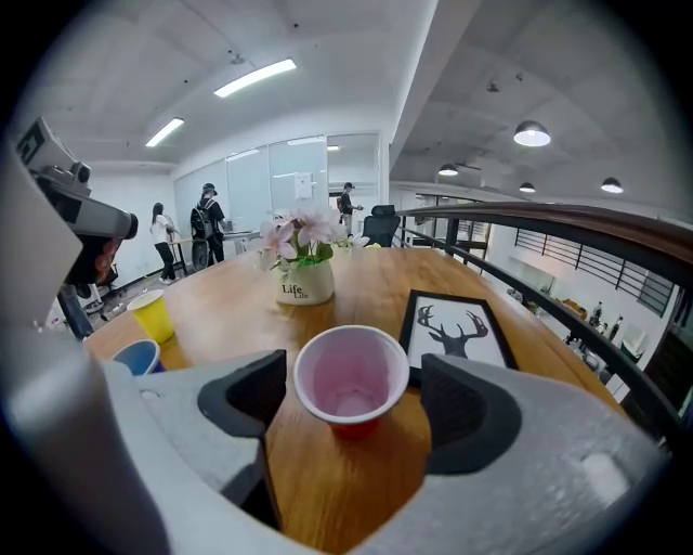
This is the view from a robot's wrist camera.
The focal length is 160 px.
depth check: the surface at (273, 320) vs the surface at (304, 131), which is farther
the surface at (304, 131)

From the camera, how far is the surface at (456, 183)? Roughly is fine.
452 centimetres

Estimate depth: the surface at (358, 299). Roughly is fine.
32 centimetres

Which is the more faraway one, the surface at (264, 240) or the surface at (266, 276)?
the surface at (266, 276)

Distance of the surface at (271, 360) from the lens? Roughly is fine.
7 centimetres

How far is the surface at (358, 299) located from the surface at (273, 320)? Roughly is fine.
17 centimetres

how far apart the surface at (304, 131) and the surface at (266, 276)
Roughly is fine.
323 centimetres

